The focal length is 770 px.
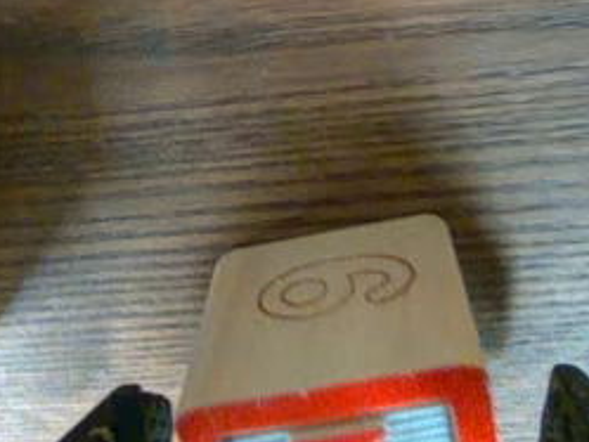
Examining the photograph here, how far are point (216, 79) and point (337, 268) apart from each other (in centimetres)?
2.7

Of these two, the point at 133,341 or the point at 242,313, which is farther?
the point at 133,341

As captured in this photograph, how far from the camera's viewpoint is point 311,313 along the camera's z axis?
0.087 m

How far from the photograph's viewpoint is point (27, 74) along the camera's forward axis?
3.62 inches

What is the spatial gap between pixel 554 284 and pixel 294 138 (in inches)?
1.58

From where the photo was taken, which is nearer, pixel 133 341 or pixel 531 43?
pixel 531 43

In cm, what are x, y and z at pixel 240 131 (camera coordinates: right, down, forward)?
(-0.7, -1.1, 9.4)

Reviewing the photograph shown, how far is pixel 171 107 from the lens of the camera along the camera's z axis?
9.3 cm

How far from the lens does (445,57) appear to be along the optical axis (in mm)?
88

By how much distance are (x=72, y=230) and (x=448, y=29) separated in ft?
0.177

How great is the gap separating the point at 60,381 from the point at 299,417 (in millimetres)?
50

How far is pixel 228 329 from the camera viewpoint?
8.7 centimetres

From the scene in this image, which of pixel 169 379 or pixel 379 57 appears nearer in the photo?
pixel 379 57

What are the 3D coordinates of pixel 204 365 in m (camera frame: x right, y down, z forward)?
(-0.009, 0.015, 0.083)

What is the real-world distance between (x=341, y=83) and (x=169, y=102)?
2.1cm

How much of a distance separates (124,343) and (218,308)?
0.024 metres

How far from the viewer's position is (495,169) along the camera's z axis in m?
0.094

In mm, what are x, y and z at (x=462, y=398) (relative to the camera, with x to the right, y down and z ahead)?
(16, 17, 76)

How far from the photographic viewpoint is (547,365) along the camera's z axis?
4.24 inches

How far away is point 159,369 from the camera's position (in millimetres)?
111

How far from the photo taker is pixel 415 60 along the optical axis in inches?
3.49
